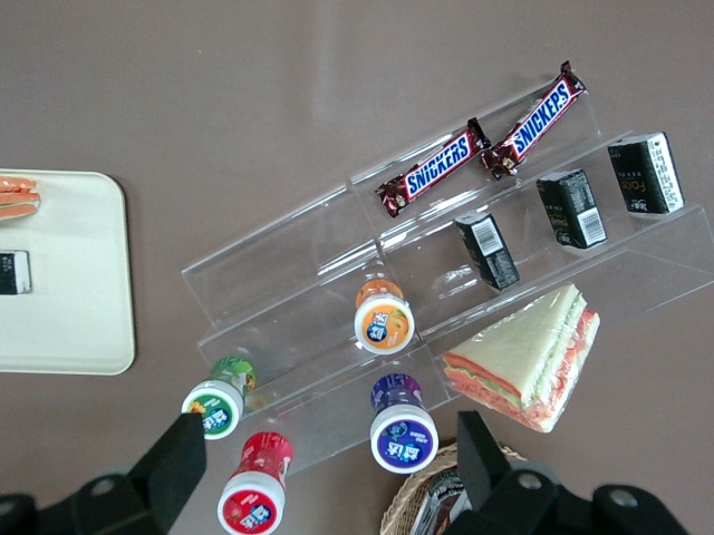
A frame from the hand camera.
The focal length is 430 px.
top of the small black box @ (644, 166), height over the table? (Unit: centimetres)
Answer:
12.9 cm
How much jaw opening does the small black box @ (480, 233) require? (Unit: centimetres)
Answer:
3.3 cm
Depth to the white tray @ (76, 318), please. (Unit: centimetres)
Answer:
56.5 cm
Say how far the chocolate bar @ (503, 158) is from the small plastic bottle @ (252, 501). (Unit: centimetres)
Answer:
42.7 cm
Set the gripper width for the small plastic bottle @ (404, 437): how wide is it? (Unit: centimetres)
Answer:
5.0 cm
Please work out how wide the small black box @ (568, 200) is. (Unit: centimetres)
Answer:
4.9 cm
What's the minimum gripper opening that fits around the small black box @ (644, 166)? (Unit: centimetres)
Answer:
5.3 cm
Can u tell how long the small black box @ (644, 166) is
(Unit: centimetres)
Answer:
8.0 cm
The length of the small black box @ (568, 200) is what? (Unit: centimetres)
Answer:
7.6 cm
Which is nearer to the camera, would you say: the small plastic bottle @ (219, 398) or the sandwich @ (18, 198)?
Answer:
The small plastic bottle
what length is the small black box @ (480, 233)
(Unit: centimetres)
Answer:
8.2 cm
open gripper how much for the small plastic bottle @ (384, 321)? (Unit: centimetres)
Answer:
5.2 cm
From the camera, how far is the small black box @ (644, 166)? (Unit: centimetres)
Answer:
41.3 cm
